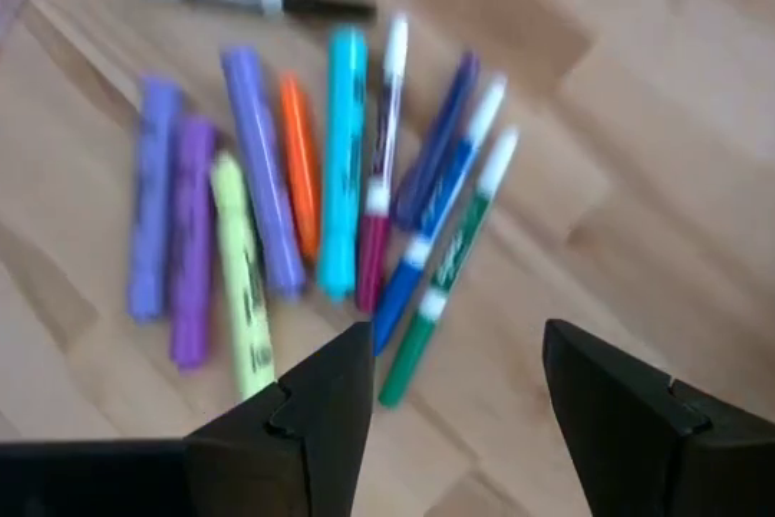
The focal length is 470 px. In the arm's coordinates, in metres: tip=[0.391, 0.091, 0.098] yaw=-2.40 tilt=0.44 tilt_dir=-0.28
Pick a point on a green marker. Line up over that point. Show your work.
Green marker: at (445, 277)
Going straight down, the gripper lands at: (498, 302)
Offset right in the image: about -0.023 m
Offset up in the image: about 0.012 m
Image right, in the arm's axes = (cos(yaw), sin(yaw)) = (cos(-2.40), sin(-2.40)) = (-0.737, -0.675)
Image up, in the arm's axes = (-sin(yaw), cos(yaw)) = (0.675, -0.737)
Move = offset right * image right + offset up * image up = -0.023 * (-0.737, -0.675) + 0.012 * (0.675, -0.737) = (0.025, 0.007) m
Target = tip + move = (0.391, 0.091) + (0.025, 0.007) = (0.416, 0.098) m
Distance to move = sqrt(0.025^2 + 0.007^2) = 0.026 m
Lined up before the move (within 0.02 m)? 0.026 >= 0.02, so no
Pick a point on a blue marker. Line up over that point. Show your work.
Blue marker: at (406, 275)
Going straight down, the gripper lands at: (498, 302)
Offset right in the image: about -0.041 m
Offset up in the image: about 0.013 m
Image right, in the arm's axes = (cos(yaw), sin(yaw)) = (cos(-2.40), sin(-2.40)) = (-0.737, -0.675)
Image up, in the arm's axes = (-sin(yaw), cos(yaw)) = (0.675, -0.737)
Move = offset right * image right + offset up * image up = -0.041 * (-0.737, -0.675) + 0.013 * (0.675, -0.737) = (0.039, 0.018) m
Target = tip + move = (0.391, 0.091) + (0.039, 0.018) = (0.430, 0.109) m
Distance to move = sqrt(0.039^2 + 0.018^2) = 0.043 m
Lined up before the move (within 0.02 m)? 0.043 >= 0.02, so no
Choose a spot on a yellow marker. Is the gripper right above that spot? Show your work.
Yellow marker: at (254, 358)
Going straight down, the gripper lands at: (498, 302)
Offset right in the image: about -0.111 m
Offset up in the image: about -0.026 m
Image right, in the arm's axes = (cos(yaw), sin(yaw)) = (cos(-2.40), sin(-2.40)) = (-0.737, -0.675)
Image up, in the arm's axes = (-sin(yaw), cos(yaw)) = (0.675, -0.737)
Move = offset right * image right + offset up * image up = -0.111 * (-0.737, -0.675) + (-0.026) * (0.675, -0.737) = (0.064, 0.094) m
Target = tip + move = (0.391, 0.091) + (0.064, 0.094) = (0.455, 0.185) m
Distance to move = sqrt(0.064^2 + 0.094^2) = 0.114 m
Lined up (within 0.02 m)? 0.114 >= 0.02, so no
